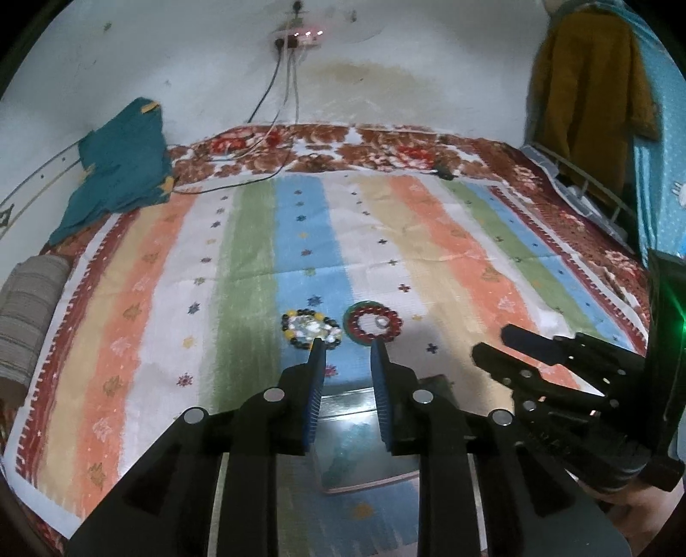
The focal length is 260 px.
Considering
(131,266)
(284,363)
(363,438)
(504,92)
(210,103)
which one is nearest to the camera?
(363,438)

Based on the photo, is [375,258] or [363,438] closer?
[363,438]

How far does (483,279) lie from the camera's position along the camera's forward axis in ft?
1.468

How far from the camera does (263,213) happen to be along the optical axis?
1.785 feet

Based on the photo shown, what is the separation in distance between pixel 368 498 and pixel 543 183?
4.197 ft

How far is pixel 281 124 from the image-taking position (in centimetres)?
85.3

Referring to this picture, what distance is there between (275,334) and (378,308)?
0.494 ft

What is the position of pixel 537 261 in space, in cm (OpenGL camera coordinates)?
(46.2, 5.2, -52.2)

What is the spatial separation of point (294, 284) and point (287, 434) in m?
0.353

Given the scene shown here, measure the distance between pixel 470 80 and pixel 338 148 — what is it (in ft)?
2.317

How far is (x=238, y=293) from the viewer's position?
381mm

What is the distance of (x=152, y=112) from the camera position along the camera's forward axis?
633mm

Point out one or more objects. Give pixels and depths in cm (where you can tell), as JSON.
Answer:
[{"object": "striped cloth", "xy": [240, 240], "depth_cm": 47.4}, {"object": "black-and-yellow beaded ring", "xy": [310, 327]}]

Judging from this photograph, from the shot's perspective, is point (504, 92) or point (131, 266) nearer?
point (131, 266)

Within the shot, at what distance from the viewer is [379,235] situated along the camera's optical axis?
51.0cm

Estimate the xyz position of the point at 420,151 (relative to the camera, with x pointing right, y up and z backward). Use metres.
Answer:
(0.269, 0.485, -0.863)

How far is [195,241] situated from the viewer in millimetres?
461

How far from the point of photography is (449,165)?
2.777 feet
